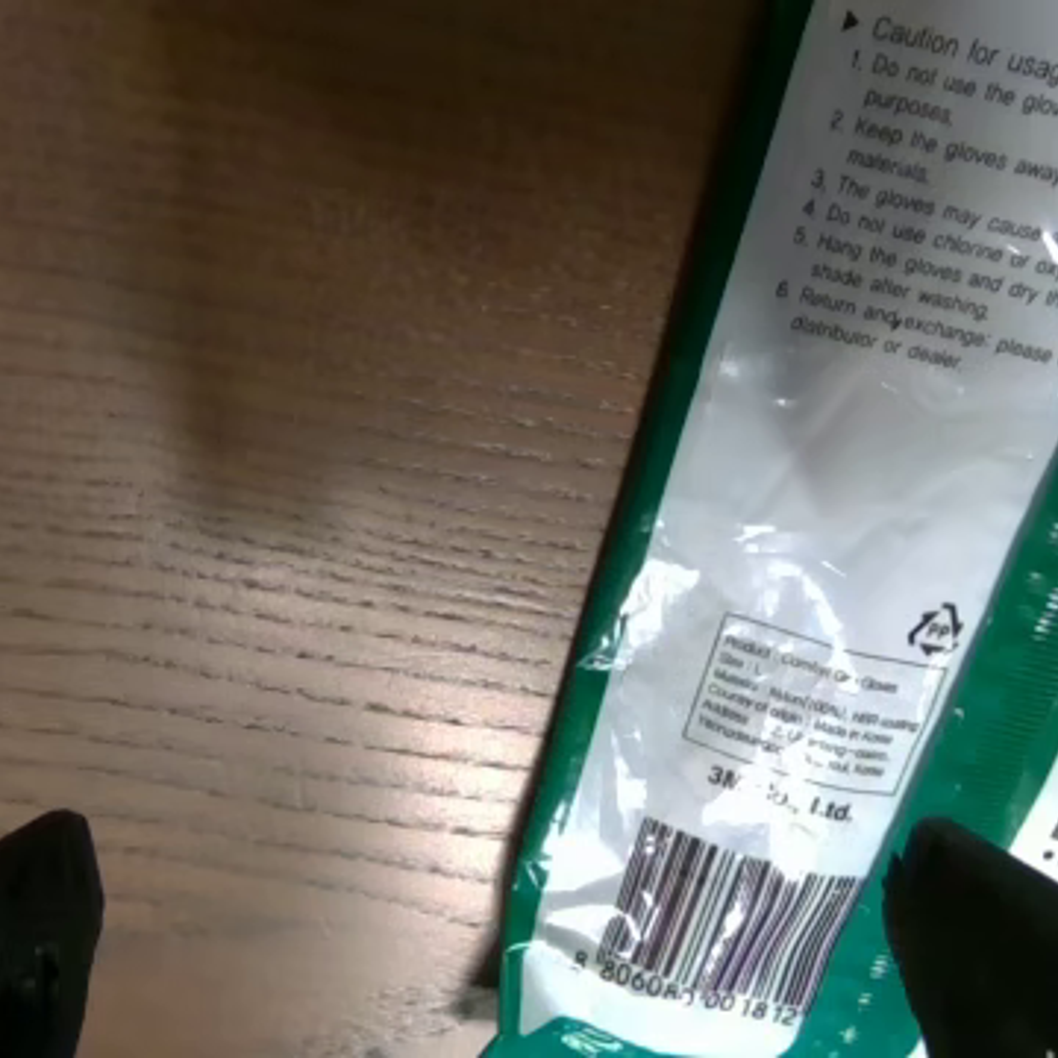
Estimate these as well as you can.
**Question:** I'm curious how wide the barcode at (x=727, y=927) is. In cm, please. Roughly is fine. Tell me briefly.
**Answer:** The width across the barcode at (x=727, y=927) works out to 4 centimeters.

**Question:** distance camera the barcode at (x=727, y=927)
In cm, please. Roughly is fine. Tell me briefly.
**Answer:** The barcode at (x=727, y=927) sits 15 centimeters from the camera.

